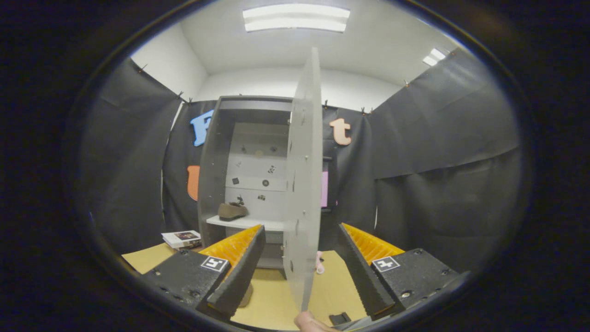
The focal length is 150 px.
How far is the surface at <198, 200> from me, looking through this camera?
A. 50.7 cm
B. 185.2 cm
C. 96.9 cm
A
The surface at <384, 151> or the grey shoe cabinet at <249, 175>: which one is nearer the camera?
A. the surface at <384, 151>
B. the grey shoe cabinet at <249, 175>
B
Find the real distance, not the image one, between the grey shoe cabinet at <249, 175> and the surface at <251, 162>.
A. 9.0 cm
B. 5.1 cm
A
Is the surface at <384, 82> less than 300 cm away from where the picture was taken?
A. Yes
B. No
A
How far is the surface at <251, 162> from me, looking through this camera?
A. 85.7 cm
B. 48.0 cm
A
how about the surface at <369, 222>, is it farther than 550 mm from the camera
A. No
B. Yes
B
